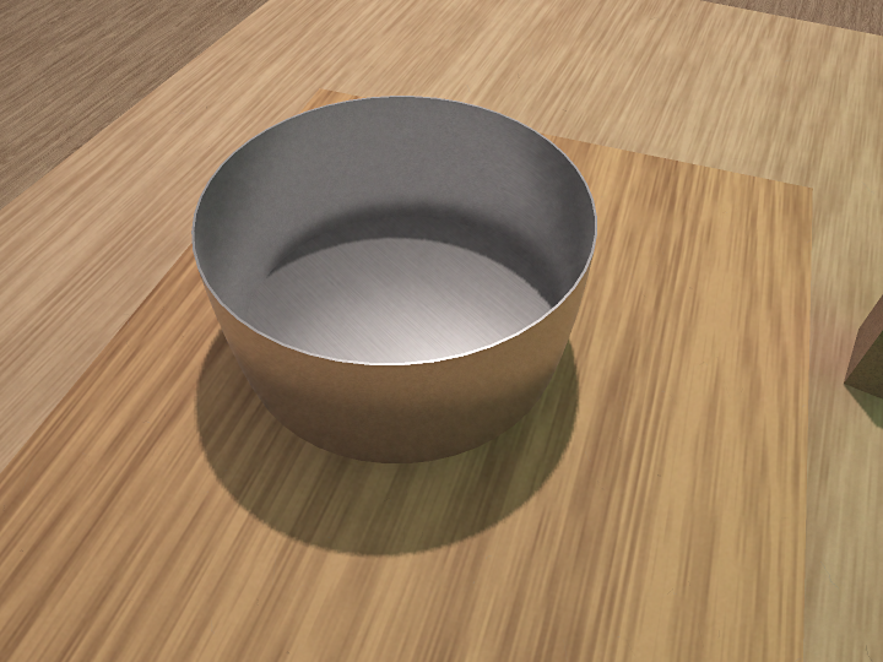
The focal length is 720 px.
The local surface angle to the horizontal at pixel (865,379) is 90 deg.
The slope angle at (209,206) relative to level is 89 deg.
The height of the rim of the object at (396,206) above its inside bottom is 0.099 meters.
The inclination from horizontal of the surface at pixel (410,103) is 88 deg.
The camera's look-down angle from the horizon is 50 deg.
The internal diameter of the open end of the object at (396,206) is 0.224 meters.
